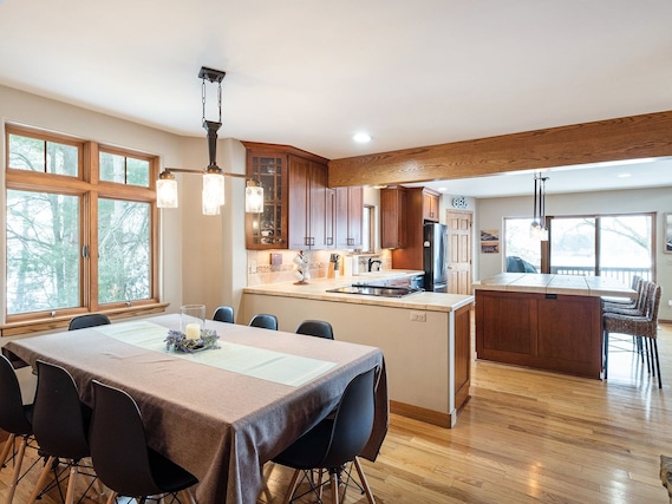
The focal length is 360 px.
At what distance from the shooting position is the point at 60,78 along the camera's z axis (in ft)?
7.94

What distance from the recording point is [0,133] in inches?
101

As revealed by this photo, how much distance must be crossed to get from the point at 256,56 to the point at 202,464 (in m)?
2.00

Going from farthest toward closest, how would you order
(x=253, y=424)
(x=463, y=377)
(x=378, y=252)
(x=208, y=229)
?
1. (x=378, y=252)
2. (x=208, y=229)
3. (x=463, y=377)
4. (x=253, y=424)

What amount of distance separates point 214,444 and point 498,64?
2367mm

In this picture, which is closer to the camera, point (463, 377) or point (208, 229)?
point (463, 377)

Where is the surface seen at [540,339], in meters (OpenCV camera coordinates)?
(2.25, 0.96, 3.95)

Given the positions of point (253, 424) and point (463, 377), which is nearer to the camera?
point (253, 424)

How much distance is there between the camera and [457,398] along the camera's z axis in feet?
9.70

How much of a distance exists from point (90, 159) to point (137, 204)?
0.55 meters

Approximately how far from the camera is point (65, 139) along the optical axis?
2.98 metres

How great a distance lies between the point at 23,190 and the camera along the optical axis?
276 cm

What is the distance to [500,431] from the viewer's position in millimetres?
2682

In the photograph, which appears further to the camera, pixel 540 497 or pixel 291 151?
pixel 291 151

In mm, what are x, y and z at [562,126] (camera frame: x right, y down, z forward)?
(1952, -1076, 3095)

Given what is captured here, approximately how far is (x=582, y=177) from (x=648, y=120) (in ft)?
9.08

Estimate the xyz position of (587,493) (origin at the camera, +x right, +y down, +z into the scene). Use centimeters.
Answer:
(139, 133, 198)

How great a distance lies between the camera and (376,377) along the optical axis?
2.02 m

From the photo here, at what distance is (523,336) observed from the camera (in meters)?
4.05

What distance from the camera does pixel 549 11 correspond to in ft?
5.30

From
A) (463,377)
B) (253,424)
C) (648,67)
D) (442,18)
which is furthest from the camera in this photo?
(463,377)

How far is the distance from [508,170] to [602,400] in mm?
2218

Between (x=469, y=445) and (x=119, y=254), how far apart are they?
10.8 feet
